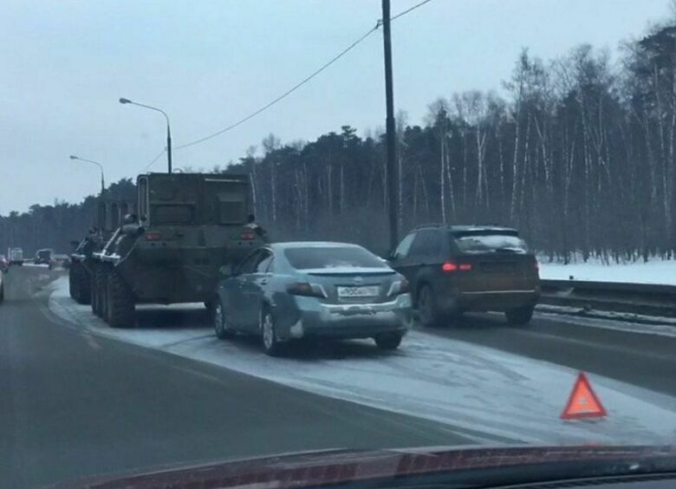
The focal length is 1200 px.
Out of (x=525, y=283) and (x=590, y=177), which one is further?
(x=590, y=177)

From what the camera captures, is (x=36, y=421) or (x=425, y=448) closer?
(x=425, y=448)

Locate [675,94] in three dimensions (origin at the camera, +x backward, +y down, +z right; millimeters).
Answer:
(-52219, -6497, 14670)

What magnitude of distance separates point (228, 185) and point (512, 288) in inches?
243

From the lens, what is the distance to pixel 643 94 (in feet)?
190

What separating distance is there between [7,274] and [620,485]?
195 ft

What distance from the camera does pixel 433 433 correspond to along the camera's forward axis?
9539 millimetres

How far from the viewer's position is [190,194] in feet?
72.3

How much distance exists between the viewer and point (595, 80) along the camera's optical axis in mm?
63531

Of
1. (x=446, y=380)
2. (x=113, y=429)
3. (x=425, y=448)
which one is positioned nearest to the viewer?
(x=425, y=448)

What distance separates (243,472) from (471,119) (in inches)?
2889

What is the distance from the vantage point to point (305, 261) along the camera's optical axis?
15.1m

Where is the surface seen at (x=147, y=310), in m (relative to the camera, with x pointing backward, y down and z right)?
(-25.02, 1.38, -3.96)

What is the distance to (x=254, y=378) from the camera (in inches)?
523

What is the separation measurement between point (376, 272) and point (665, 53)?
147ft

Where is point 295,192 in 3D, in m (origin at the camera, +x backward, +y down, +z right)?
(-76.25, -3.33, -2.72)

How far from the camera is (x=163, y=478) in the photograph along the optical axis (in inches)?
165

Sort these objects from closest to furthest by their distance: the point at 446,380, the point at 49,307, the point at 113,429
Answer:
the point at 113,429 < the point at 446,380 < the point at 49,307

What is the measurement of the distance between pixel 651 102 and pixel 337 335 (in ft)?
154

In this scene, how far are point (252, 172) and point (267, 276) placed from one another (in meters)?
61.4

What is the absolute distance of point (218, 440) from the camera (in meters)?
9.41

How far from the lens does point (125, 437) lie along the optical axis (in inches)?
379

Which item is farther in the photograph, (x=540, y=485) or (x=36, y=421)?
(x=36, y=421)
